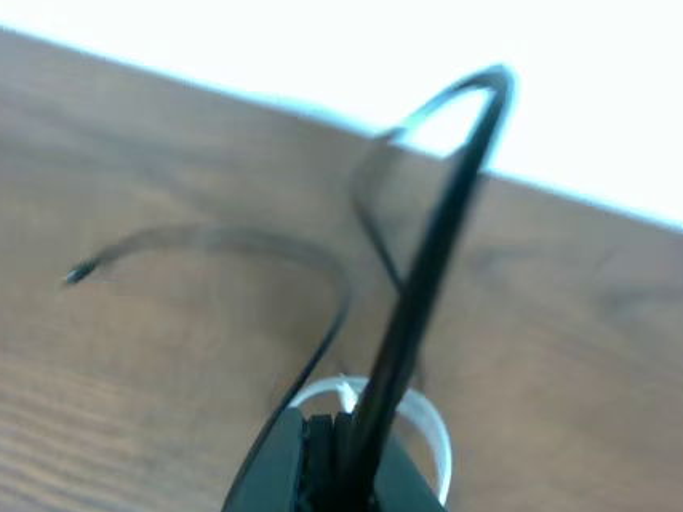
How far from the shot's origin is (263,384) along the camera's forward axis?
355 mm

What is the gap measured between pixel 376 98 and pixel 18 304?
1.022 feet

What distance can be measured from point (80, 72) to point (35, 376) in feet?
0.89

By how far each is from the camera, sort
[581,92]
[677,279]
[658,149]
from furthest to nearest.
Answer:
1. [677,279]
2. [658,149]
3. [581,92]

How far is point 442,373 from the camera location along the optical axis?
38.0cm

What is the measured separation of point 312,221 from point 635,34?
0.26 metres

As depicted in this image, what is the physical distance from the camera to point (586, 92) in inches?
14.81

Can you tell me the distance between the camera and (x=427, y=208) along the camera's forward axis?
445 mm

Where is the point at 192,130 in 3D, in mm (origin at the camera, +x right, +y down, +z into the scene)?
(-128, -108, 441)

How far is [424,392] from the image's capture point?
14.63 inches

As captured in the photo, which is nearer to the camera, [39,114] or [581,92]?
[581,92]

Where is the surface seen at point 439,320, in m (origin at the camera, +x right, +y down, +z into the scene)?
(0.074, 0.049, 0.400)

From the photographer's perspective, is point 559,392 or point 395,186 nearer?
point 559,392

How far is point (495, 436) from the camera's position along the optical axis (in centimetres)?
36.6

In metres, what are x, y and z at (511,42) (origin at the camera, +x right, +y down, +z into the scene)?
(0.116, -0.147, 0.357)

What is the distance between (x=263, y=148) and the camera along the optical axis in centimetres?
44.5

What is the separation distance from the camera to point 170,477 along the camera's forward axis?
31.9 centimetres

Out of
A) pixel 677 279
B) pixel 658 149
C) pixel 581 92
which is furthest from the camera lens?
pixel 677 279

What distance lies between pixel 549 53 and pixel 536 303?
0.19 metres

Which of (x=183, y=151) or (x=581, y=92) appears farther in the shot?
(x=183, y=151)

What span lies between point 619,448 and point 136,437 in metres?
0.34

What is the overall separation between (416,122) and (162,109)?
0.22 metres

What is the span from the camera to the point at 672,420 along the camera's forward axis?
1.292 feet
